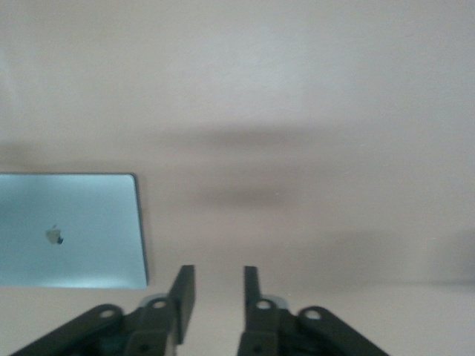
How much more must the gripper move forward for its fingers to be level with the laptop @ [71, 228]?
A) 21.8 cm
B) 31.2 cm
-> B
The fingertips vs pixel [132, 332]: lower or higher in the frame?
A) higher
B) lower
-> A
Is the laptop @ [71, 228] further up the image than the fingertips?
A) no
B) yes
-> B
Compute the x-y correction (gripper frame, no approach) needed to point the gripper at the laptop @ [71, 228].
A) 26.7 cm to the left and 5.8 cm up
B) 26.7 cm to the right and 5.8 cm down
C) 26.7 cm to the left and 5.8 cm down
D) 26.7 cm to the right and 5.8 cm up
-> C
